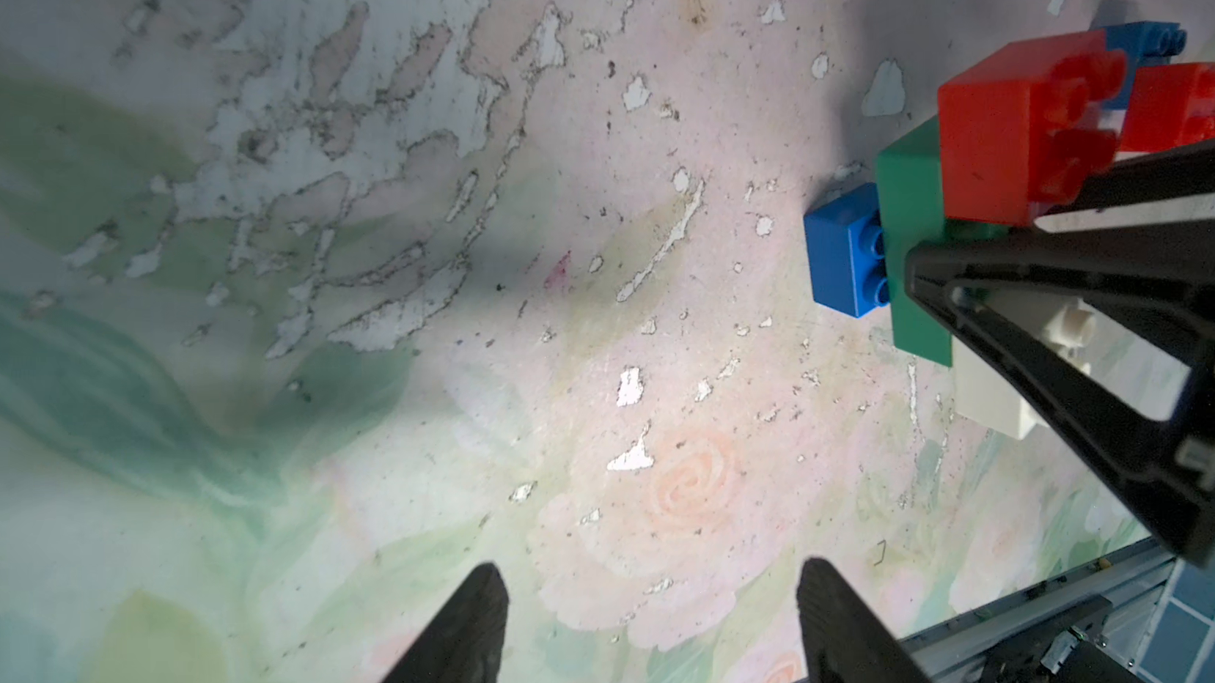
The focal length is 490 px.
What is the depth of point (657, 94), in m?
0.13
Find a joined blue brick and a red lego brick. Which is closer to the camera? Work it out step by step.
Joined blue brick: at (845, 224), depth: about 15.0 cm
Red lego brick: at (1026, 144), depth: about 10.2 cm
Comparison: 10.2 < 15.0
Closer: red lego brick
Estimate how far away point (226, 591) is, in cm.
11.2
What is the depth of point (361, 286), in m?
0.11
